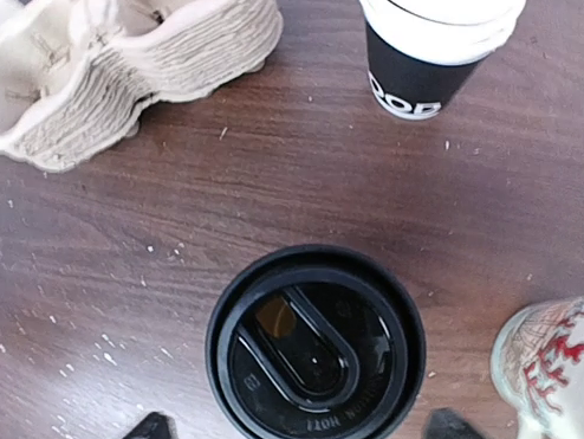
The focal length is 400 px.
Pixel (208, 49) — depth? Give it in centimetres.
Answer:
Roughly 21.6 cm
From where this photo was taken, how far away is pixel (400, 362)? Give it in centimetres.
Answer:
Roughly 13.7 cm
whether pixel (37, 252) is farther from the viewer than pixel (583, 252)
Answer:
Yes
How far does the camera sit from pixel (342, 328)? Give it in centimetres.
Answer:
Roughly 14.1 cm
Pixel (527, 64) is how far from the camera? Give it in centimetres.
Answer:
Roughly 27.9 cm
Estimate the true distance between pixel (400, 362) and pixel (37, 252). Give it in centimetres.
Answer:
Roughly 30.2 cm
